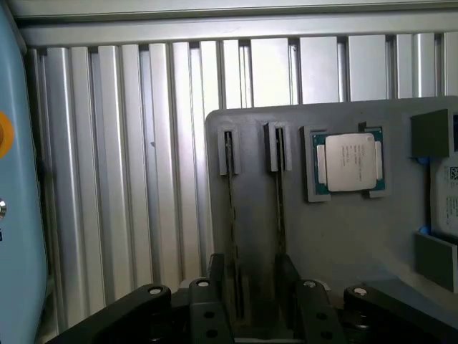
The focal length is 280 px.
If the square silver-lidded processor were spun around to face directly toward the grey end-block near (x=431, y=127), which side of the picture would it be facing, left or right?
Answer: Right
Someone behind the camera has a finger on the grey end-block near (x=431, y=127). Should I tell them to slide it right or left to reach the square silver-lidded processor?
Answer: Left
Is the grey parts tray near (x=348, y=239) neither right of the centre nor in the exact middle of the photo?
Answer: No
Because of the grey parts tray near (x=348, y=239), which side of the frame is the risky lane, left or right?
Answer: Right
